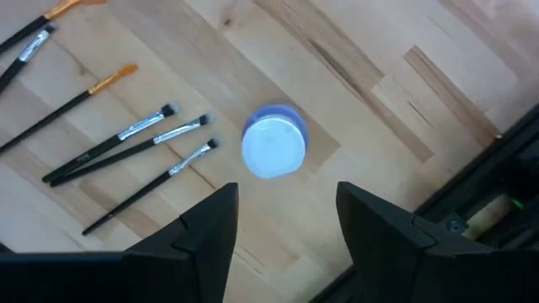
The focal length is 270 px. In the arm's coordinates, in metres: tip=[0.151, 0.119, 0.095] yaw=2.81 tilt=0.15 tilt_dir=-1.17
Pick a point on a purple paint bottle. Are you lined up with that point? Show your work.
Purple paint bottle: at (274, 141)
Spot straight below the gripper: (295, 139)
Error right in the image: about -0.009 m
Error up in the image: about 0.020 m
Image right, in the arm's axes = (cos(yaw), sin(yaw)) = (cos(2.81), sin(2.81)) = (-0.946, 0.326)
Image up, in the arm's axes = (-sin(yaw), cos(yaw)) = (-0.326, -0.946)
Move = error right * image right + error up * image up = -0.009 * (-0.946, 0.326) + 0.020 * (-0.326, -0.946) = (0.002, -0.022) m
Goal = tip + move = (0.151, 0.119) + (0.002, -0.022) = (0.153, 0.097) m
Length of the move = sqrt(0.002^2 + (-0.022)^2) = 0.022 m
Lined up (within 0.02 m)? 0.022 >= 0.02, so no
